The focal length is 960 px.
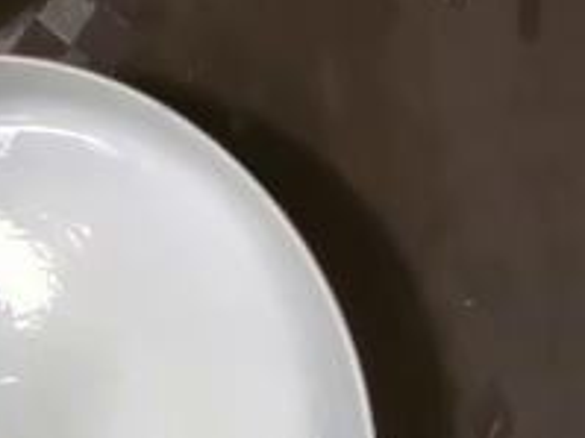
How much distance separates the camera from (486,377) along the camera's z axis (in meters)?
0.210

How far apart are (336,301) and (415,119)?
0.045 m

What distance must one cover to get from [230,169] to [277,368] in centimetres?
4.7

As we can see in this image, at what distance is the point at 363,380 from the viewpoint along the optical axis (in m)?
0.195

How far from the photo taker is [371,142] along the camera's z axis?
0.215 metres

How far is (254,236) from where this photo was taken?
21.6 centimetres

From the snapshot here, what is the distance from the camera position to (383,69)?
21.5 cm

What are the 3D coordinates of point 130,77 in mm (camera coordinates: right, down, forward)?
(-39, -34, 228)

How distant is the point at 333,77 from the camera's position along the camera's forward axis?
217mm

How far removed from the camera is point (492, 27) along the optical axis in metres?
0.210

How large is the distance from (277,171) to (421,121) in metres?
0.034

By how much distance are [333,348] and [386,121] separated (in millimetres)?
51

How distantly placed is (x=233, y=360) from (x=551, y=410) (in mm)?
70

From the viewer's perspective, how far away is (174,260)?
222mm

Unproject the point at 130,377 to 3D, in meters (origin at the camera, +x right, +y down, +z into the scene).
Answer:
(-0.039, 0.038, 0.226)

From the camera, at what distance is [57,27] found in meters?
0.232

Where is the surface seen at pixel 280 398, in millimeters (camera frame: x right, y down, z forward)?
(-3, 41, 217)
